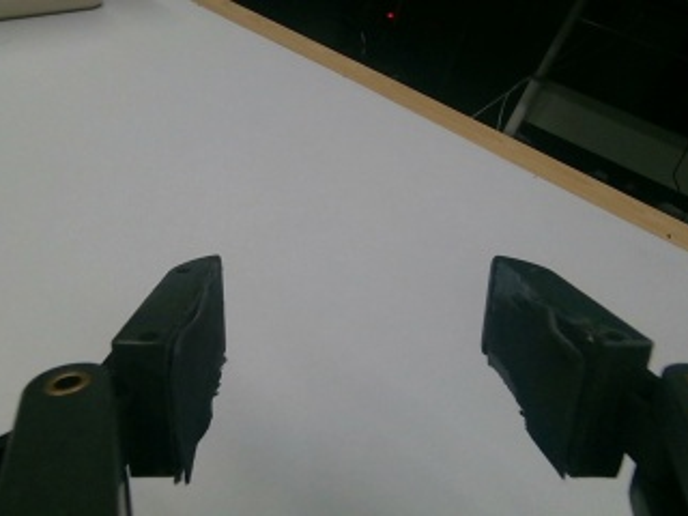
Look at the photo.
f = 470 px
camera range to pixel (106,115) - 0.309 meters
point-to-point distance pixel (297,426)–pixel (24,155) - 0.223 meters
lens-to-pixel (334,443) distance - 0.184 meters
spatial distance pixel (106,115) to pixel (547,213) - 0.323 meters
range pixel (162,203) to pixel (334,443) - 0.163 meters
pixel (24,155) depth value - 0.260 meters
